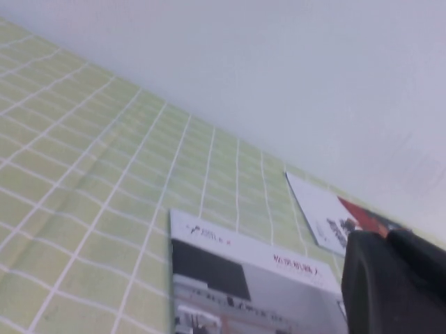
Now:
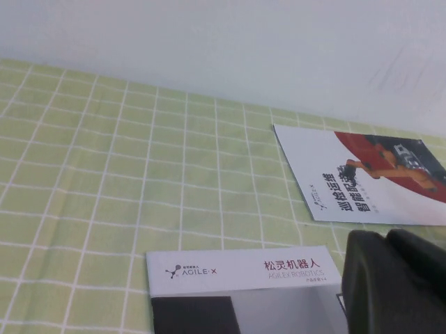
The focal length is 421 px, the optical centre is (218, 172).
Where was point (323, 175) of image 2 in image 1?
[327, 219]
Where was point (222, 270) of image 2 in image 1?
[236, 245]
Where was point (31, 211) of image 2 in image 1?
[73, 146]
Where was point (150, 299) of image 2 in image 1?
[171, 239]
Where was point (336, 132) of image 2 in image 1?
[338, 196]
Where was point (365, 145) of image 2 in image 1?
[363, 214]
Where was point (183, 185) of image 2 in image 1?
[206, 180]
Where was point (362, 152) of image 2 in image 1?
[359, 217]
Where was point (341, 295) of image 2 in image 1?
[341, 301]
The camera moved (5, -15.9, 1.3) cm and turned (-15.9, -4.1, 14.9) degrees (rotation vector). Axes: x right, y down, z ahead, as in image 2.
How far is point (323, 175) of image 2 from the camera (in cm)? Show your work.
Same point in image 1: (327, 219)
Lens distortion: small
Corrected for the turn = (327, 219) rotated by (15.9, 4.1, -14.9) degrees = (355, 67)
Disparity in y = 67 - 175 = -108 px
Pixels from centre = 67 - 172 = -105 px
Depth = (focal length * move down - pixels from centre * move ahead) / disparity = (421 * (-15.9) - (-105) * 1.3) / (-108) = (-6693.9 - (-136.5)) / (-108) = -6557.4 / (-108) = 60.7 cm
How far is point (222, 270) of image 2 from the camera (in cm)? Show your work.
Same point in image 1: (236, 245)
Lens distortion: small
Corrected for the turn = (236, 245) rotated by (15.9, 4.1, -14.9) degrees = (269, 118)
Disparity in y = 118 - 270 = -152 px
Pixels from centre = 118 - 172 = -54 px
Depth = (focal length * move down - pixels from centre * move ahead) / disparity = (421 * (-15.9) - (-54) * 1.3) / (-152) = (-6693.9 - (-70.2)) / (-152) = -6623.7 / (-152) = 43.6 cm
